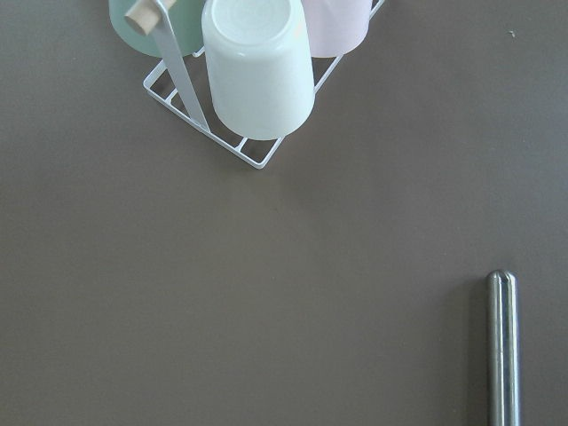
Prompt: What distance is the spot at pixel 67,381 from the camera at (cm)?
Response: The spot at pixel 67,381 sits about 34.3 centimetres away.

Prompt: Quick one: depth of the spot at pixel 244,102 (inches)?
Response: I'd estimate 10.2 inches.

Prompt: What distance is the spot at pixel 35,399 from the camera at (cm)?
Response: The spot at pixel 35,399 sits about 34.0 centimetres away.

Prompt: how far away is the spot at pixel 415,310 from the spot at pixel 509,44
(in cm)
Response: That's roughly 27.9 centimetres.

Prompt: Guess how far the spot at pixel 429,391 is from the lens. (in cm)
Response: Its depth is about 35.2 centimetres.

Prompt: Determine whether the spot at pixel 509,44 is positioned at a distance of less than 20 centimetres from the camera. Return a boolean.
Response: False

